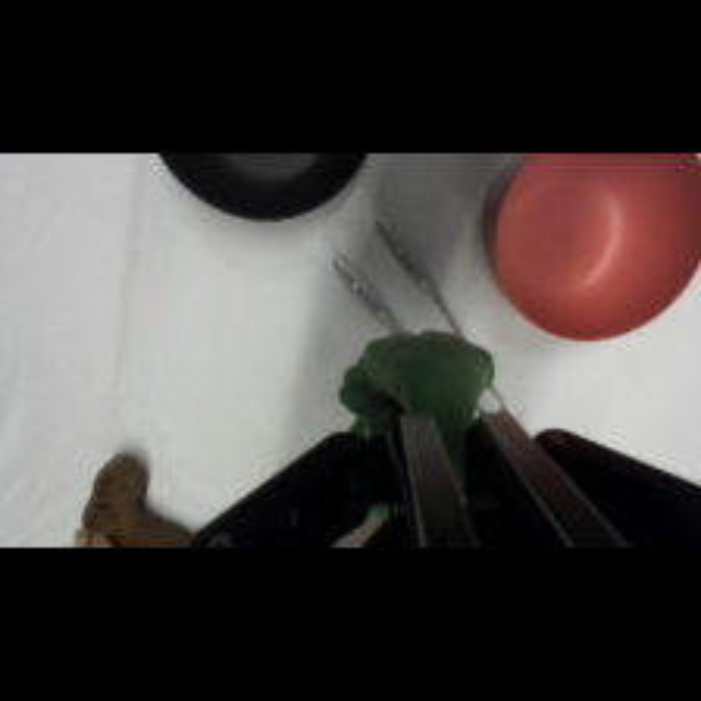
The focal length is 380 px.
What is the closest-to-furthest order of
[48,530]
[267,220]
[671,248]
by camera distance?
[267,220] < [671,248] < [48,530]

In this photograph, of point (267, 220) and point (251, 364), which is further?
point (251, 364)

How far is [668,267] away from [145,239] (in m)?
0.465

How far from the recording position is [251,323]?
37.1 cm

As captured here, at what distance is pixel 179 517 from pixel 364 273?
1.089ft

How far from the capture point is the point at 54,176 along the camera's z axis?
0.336 m

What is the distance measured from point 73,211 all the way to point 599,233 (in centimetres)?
48.3

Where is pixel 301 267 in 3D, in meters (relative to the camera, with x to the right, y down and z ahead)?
(-0.047, -0.084, 0.360)

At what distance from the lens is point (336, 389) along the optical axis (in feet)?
1.274

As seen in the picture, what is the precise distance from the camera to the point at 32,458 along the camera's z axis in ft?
1.300

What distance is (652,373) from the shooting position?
392 millimetres

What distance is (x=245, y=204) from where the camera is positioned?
311mm

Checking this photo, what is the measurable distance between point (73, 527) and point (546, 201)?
589 millimetres

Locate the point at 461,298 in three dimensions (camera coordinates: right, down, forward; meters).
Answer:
(0.107, -0.055, 0.370)

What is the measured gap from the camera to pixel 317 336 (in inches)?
14.77

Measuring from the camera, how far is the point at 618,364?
38.9 cm

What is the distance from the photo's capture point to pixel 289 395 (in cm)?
38.9

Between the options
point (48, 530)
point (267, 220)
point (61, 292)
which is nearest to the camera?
point (267, 220)

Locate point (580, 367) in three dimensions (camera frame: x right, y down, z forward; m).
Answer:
(0.235, 0.013, 0.389)

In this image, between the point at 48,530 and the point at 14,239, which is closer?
the point at 14,239

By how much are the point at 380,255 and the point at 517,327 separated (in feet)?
0.509

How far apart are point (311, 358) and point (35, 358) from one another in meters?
0.270
